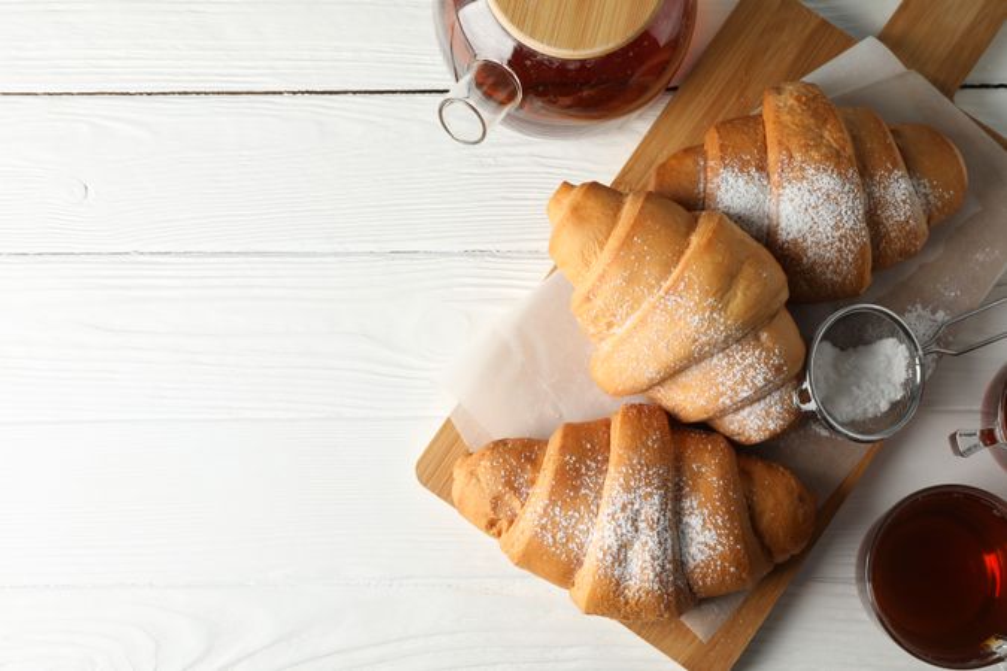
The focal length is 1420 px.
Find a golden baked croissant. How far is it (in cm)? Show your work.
Position in the image: (634, 512)
Endpoints: (452, 494), (810, 530)
Apparent span = √((810 - 452)² + (530 - 494)²) = 360 px
Actual span ≈ 14.3 cm
Distance from the camera = focal length × actual span / apparent span = 1420 × 14.3 / 360 = 56.4 cm
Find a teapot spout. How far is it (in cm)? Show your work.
Position in the image: (479, 102)
Endpoints: (449, 134), (509, 69)
Apparent span = √((509 - 449)² + (134 - 69)²) = 88 px
Actual span ≈ 3.5 cm
Distance from the camera = focal length × actual span / apparent span = 1420 × 3.5 / 88 = 56.5 cm
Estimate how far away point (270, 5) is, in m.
0.644
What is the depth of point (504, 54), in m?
0.545
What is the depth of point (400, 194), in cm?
64.1
